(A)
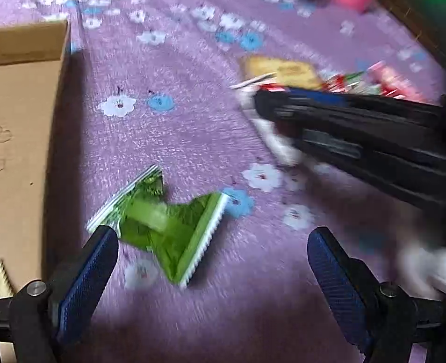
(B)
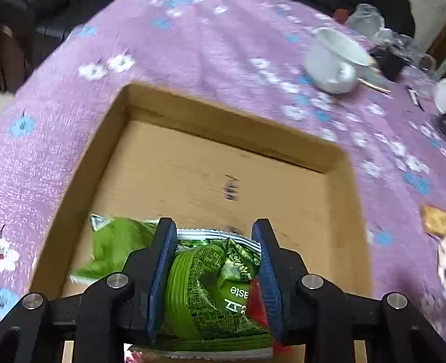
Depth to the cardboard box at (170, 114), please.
Maybe 9.2 inches.
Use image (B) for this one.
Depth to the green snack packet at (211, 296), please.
Looks like 3.6 inches.
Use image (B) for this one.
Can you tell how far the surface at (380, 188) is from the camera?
11.5 inches.
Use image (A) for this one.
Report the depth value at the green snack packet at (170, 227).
It's roughly 5.6 inches from the lens.
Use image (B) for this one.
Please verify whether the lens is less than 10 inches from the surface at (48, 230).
Yes
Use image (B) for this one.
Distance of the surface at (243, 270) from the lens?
The surface at (243, 270) sits about 3.9 inches away.
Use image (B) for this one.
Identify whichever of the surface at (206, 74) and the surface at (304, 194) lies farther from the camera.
The surface at (206, 74).
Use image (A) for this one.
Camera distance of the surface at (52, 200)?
It's about 5.9 inches away.
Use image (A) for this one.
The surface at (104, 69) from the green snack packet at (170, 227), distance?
Close to 6.0 inches.
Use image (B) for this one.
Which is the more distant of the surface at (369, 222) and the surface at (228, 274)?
The surface at (369, 222) sits farther back.
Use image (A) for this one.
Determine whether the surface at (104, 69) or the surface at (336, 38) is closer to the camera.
The surface at (104, 69) is closer.
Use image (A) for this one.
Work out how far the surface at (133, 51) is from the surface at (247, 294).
Close to 8.6 inches.
